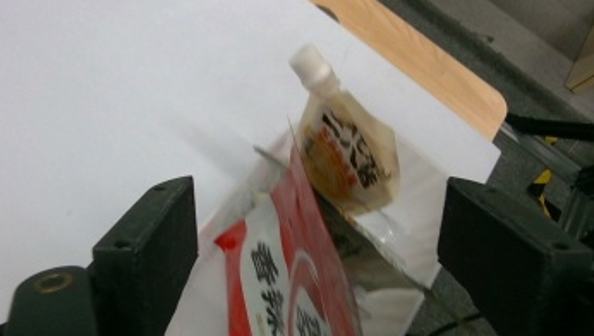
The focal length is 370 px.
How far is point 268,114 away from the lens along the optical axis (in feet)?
1.202

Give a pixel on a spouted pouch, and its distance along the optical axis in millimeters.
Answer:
[344,143], 252 millimeters

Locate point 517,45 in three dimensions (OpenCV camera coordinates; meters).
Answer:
(0.824, -0.459, 1.419)

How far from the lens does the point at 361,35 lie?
45.6cm

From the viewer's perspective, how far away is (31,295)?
0.193 ft

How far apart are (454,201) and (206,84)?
310 millimetres

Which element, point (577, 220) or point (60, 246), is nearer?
point (60, 246)

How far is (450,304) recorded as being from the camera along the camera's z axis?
40.04 inches

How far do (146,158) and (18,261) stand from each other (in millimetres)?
123

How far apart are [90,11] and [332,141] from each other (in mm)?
282

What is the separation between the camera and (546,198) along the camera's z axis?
1210 mm

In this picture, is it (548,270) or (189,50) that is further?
(189,50)

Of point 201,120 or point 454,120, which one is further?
point 454,120

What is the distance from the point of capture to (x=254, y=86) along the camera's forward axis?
1.226 feet

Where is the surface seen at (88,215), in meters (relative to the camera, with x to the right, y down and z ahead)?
(-0.169, 0.038, 0.296)

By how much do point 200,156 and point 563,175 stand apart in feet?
4.346

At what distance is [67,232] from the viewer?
288mm

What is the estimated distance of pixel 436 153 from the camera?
397 mm
